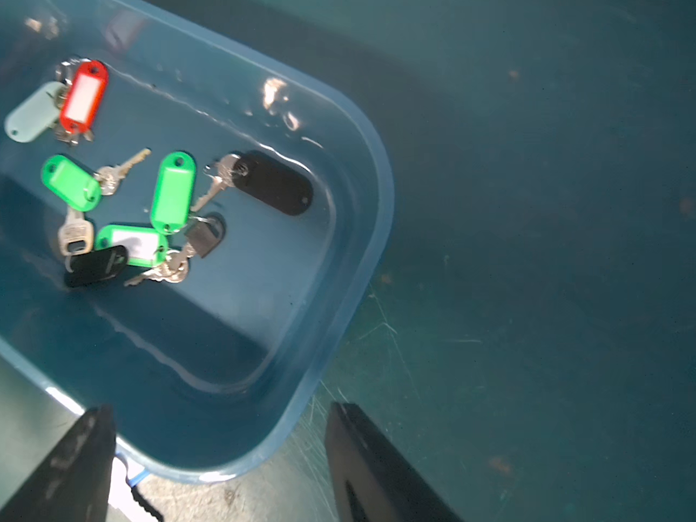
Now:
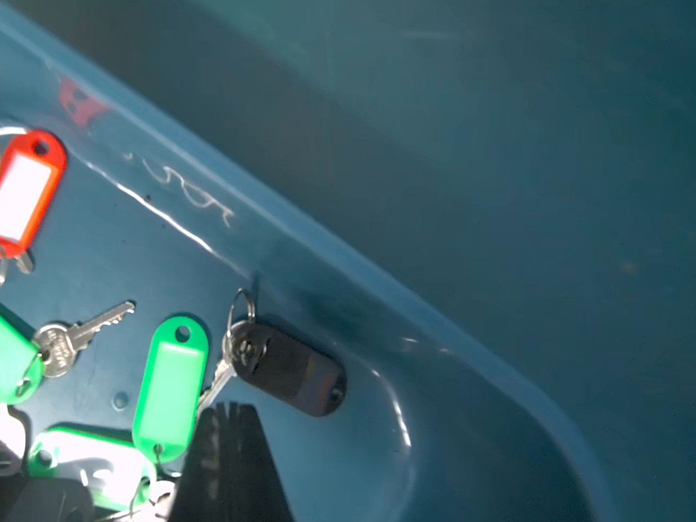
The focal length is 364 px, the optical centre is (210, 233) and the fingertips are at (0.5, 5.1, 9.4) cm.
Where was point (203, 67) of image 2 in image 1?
[189, 5]
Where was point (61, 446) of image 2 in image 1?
[113, 234]
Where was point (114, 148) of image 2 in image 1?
[141, 61]
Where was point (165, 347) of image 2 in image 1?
[168, 170]
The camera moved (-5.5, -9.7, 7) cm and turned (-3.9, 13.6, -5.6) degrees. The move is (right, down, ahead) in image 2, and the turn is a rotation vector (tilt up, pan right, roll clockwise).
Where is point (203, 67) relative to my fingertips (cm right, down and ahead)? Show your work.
In image 1: (189, 5)
Lens distortion: small, but non-square pixels can throw off triangulation
Depth by eye ≈ 15.8 cm
Right of the camera ≈ -0.3 cm
Down from the camera ≈ -6.7 cm
From the fingertips = (right, down, depth) - fingertips = (-0.3, -6.7, 15.8) - (0.5, 5.1, 9.4) = (-0.8, -11.8, 6.4) cm
Between the fingers? no
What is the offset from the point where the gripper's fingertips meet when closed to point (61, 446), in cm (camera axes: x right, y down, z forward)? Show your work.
In image 1: (113, 234)
Lens distortion: small
Without the rotation = (113, 234) rotated by (3.9, -13.6, 5.6) degrees = (14, 193)
Shift in y = 193 - 446 = -253 px
Pixels from centre = 193 - 233 = -40 px
Depth = (focal length · move down - pixels from centre · move ahead) / shift = (364 · (-9.7) - (-40) · 7) / (-253) = (-3530.8 - (-280)) / (-253) = -3250.8 / (-253) = 12.8 cm
Right of the camera ≈ -5.2 cm
Down from the camera ≈ 7.0 cm
From the fingertips = (right, down, depth) - fingertips = (-5.2, 7.0, 12.8) - (0.5, 5.1, 9.4) = (-5.7, 1.9, 3.4) cm
Between the fingers? no
